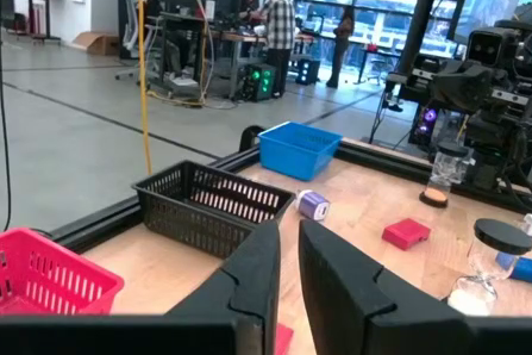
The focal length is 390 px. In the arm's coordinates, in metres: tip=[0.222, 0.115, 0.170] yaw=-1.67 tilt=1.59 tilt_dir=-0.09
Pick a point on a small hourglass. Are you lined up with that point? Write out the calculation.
Small hourglass: pixel (502, 243)
Going straight down, the gripper lands: below the image
Gap right in the image ≈ 0.212 m
Gap up in the image ≈ 0.185 m
Image right, in the arm's axes = (cos(yaw), sin(yaw)) = (cos(-1.67), sin(-1.67)) = (-0.099, -0.995)
Image up, in the arm's axes = (-sin(yaw), cos(yaw)) = (0.995, -0.099)
Move = gap right · image right + gap up · image up = 0.212 · (-0.099, -0.995) + 0.185 · (0.995, -0.099) = (0.163, -0.229) m
Target = tip + move = (0.222, 0.115) + (0.163, -0.229) = (0.385, -0.114) m
Distance to move = √(0.163² + (-0.229)²) = 0.281 m
Lined up (within 0.02 m)? 0.281 ≥ 0.02, so no
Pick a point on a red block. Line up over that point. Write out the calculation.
Red block: pixel (405, 232)
Going straight down, the gripper lands: below the image
Gap right in the image ≈ 0.206 m
Gap up in the image ≈ 0.337 m
Image right, in the arm's axes = (cos(yaw), sin(yaw)) = (cos(-1.67), sin(-1.67)) = (-0.099, -0.995)
Image up, in the arm's axes = (-sin(yaw), cos(yaw)) = (0.995, -0.099)
Move = gap right · image right + gap up · image up = 0.206 · (-0.099, -0.995) + 0.337 · (0.995, -0.099) = (0.315, -0.238) m
Target = tip + move = (0.222, 0.115) + (0.315, -0.238) = (0.537, -0.123) m
Distance to move = √(0.315² + (-0.238)²) = 0.395 m
Lined up already (within 0.02 m)? 0.395 ≥ 0.02, so no
